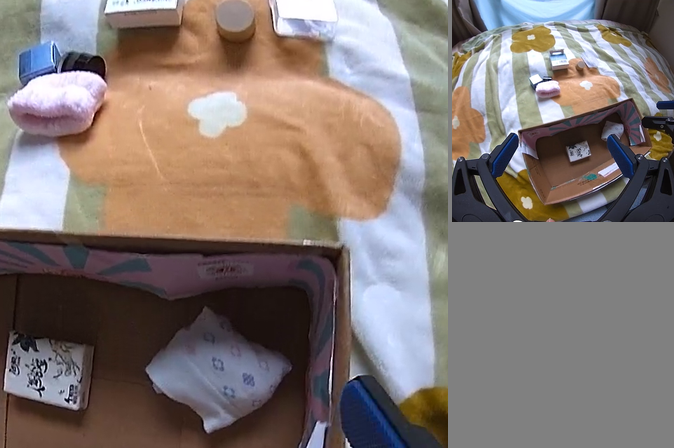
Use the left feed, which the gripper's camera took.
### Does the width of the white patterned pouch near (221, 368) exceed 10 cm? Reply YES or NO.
NO

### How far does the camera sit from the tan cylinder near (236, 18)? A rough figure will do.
31 cm

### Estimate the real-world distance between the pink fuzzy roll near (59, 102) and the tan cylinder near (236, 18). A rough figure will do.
16 cm

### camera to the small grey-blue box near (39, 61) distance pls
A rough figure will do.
36 cm

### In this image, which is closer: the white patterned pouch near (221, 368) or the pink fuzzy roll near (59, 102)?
the white patterned pouch

